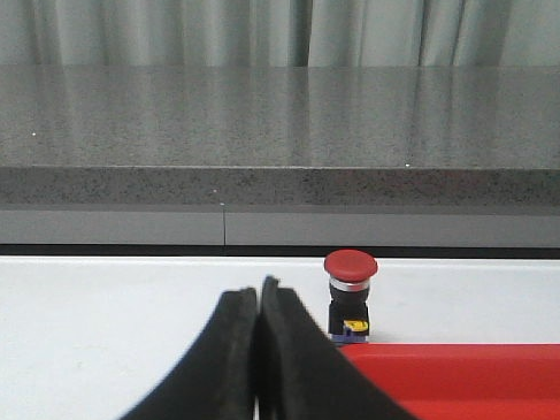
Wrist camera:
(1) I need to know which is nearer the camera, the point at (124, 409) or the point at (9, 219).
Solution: point at (124, 409)
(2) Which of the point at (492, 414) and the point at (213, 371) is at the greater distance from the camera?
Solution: point at (492, 414)
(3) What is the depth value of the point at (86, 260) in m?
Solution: 0.564
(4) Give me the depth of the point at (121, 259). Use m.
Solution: 0.565
